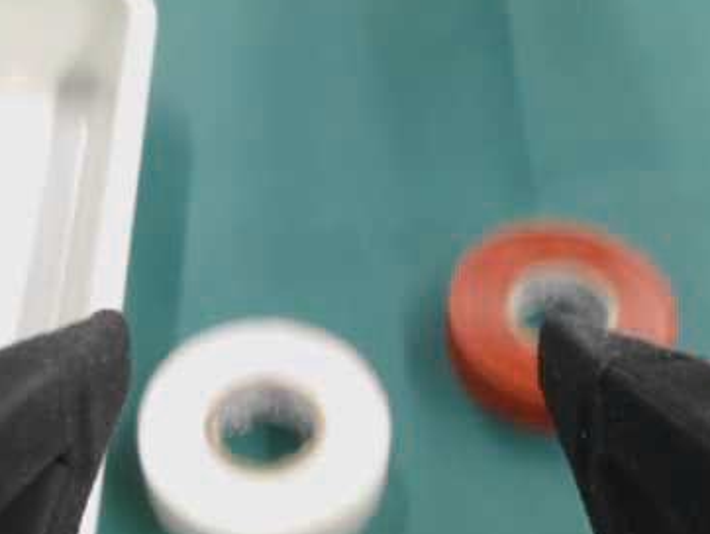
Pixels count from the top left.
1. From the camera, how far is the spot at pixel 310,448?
36.9 centimetres
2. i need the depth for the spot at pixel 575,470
15.9 centimetres
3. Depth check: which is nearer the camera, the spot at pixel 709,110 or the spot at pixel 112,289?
the spot at pixel 112,289
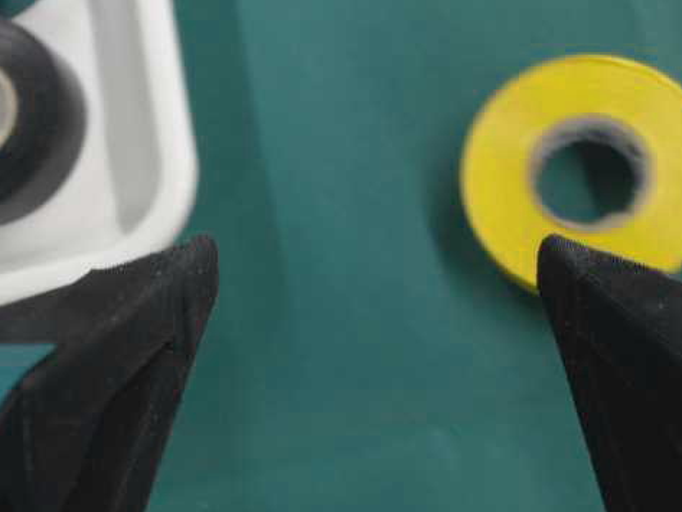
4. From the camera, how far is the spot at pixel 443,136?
30.4 centimetres
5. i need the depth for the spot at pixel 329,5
31.9 centimetres
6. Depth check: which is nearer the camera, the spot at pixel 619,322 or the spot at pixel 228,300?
the spot at pixel 619,322
